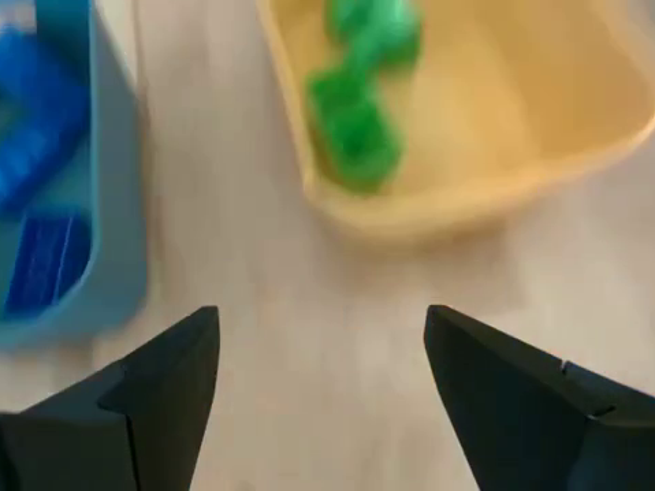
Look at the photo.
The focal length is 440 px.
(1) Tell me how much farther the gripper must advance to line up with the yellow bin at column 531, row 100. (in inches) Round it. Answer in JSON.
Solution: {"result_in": 6}
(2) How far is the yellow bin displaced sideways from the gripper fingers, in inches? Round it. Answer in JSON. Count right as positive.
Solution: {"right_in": 5}
